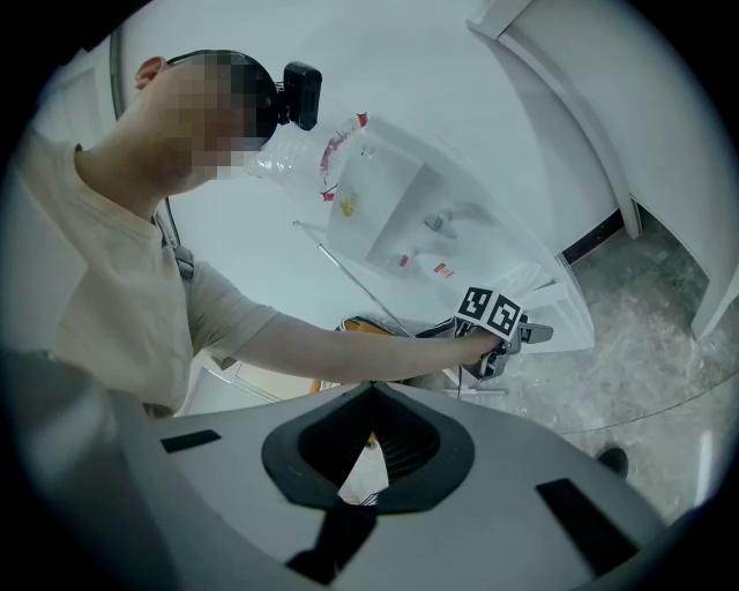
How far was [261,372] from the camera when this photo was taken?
2491 millimetres

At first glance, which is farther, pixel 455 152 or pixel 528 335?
pixel 528 335

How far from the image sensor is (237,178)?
0.595m

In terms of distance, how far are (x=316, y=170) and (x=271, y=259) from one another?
2.831 feet

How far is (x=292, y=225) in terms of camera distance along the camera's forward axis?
0.764 meters

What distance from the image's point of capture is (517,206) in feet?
0.698

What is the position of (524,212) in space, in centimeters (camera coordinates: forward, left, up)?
(21.7, -25.5, 14.1)

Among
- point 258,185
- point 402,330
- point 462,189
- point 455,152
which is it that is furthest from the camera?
point 402,330

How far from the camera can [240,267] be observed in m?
1.222

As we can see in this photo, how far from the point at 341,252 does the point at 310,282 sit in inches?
30.61

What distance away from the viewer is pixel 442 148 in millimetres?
181

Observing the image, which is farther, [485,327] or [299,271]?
[299,271]

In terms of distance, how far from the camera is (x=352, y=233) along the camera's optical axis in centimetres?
34.6

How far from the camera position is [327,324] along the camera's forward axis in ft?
5.281

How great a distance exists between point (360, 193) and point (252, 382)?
3.267m

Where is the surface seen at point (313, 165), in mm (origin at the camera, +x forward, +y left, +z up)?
(329, 132, 299)

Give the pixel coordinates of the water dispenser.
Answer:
(462, 244)

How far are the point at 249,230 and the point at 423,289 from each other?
39.57 inches
